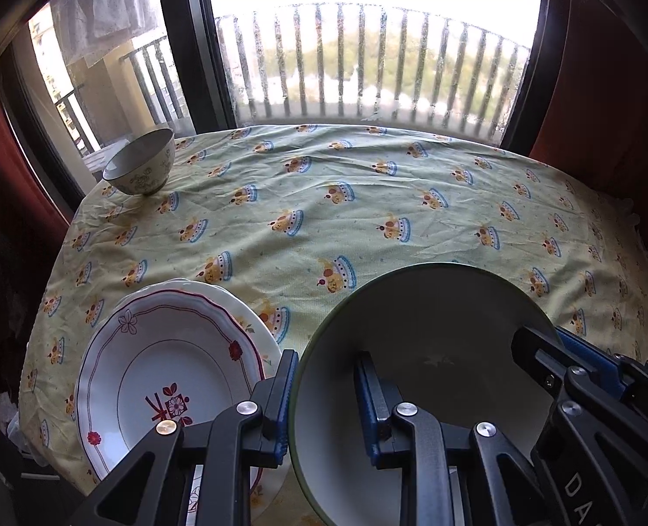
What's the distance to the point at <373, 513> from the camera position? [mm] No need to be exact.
72 millimeters
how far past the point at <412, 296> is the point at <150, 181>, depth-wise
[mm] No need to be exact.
189 millimeters
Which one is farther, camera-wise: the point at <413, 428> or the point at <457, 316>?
the point at <457, 316>
